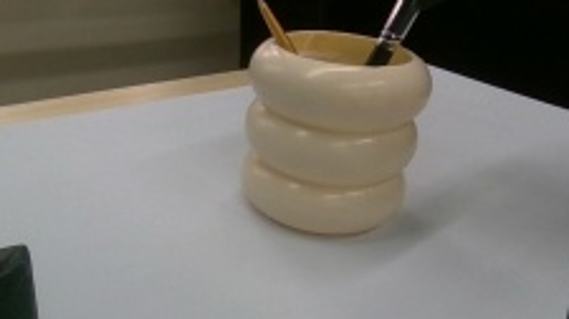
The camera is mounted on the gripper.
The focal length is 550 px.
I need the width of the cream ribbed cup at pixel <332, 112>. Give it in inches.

3.8

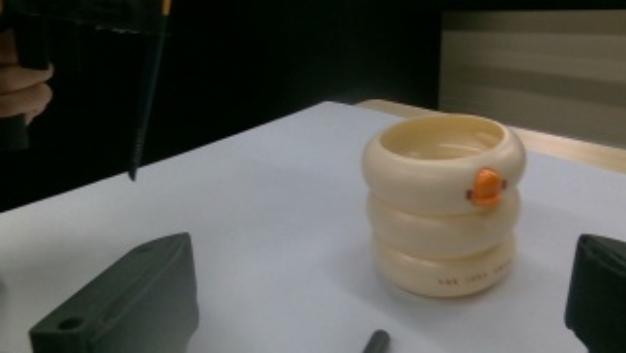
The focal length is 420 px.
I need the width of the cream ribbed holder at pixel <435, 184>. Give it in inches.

3.8

